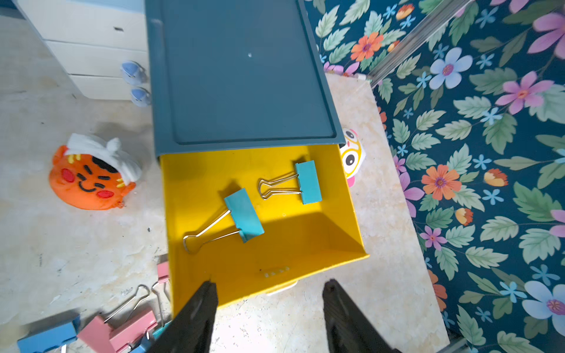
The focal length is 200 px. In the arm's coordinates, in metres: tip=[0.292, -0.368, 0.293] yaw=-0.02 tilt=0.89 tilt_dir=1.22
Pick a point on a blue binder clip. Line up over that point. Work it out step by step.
Blue binder clip: at (56, 337)
Going straight down, the gripper lands at: (230, 271)
Error right in the image ~ -0.185 m
Error up in the image ~ -0.075 m
Image right, in the arm's axes = (cos(yaw), sin(yaw)) = (cos(-0.02), sin(-0.02)) = (1.000, -0.020)
Image up, in the arm's axes = (-sin(yaw), cos(yaw)) = (0.020, 1.000)
Move = error right * image right + error up * image up = -0.185 * (1.000, -0.020) + (-0.075) * (0.020, 1.000) = (-0.186, -0.071) m
New position = tip + move = (0.292, -0.368) + (-0.186, -0.071) = (0.106, -0.439) m
Length of the move = sqrt((-0.186)**2 + (-0.071)**2) = 0.199 m
Lined up already (within 0.02 m)? 0.199 >= 0.02, so no
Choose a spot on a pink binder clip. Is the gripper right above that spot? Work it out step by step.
Pink binder clip: at (126, 335)
Going straight down, the gripper lands at: (230, 271)
Error right in the image ~ -0.108 m
Error up in the image ~ -0.080 m
Image right, in the arm's axes = (cos(yaw), sin(yaw)) = (cos(-0.02), sin(-0.02)) = (1.000, -0.020)
Image up, in the arm's axes = (-sin(yaw), cos(yaw)) = (0.020, 1.000)
Move = error right * image right + error up * image up = -0.108 * (1.000, -0.020) + (-0.080) * (0.020, 1.000) = (-0.110, -0.078) m
New position = tip + move = (0.292, -0.368) + (-0.110, -0.078) = (0.182, -0.446) m
Length of the move = sqrt((-0.110)**2 + (-0.078)**2) = 0.135 m
Lined up (within 0.02 m)? 0.135 >= 0.02, so no
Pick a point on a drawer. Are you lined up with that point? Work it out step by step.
Drawer: at (83, 59)
Going straight down, the gripper lands at: (230, 271)
Error right in the image ~ -0.212 m
Error up in the image ~ 0.260 m
Image right, in the arm's axes = (cos(yaw), sin(yaw)) = (cos(-0.02), sin(-0.02)) = (1.000, -0.020)
Image up, in the arm's axes = (-sin(yaw), cos(yaw)) = (0.020, 1.000)
Move = error right * image right + error up * image up = -0.212 * (1.000, -0.020) + 0.260 * (0.020, 1.000) = (-0.207, 0.264) m
New position = tip + move = (0.292, -0.368) + (-0.207, 0.264) = (0.085, -0.104) m
Length of the move = sqrt((-0.207)**2 + 0.264**2) = 0.335 m
Lined up (within 0.02 m)? 0.335 >= 0.02, so no
